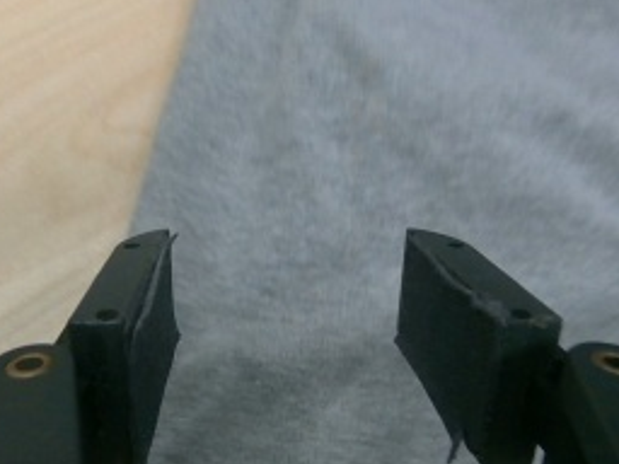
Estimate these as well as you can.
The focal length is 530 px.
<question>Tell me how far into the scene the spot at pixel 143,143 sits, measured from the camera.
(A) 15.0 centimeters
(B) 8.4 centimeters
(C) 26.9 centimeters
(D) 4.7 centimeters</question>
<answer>(A) 15.0 centimeters</answer>
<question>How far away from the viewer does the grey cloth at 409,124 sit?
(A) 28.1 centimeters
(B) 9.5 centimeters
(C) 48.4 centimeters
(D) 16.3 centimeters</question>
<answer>(D) 16.3 centimeters</answer>
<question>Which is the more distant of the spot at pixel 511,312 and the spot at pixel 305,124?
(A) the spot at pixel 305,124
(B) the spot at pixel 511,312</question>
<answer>(A) the spot at pixel 305,124</answer>
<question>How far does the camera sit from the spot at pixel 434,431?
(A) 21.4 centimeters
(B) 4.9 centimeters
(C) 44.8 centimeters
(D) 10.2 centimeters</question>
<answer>(D) 10.2 centimeters</answer>
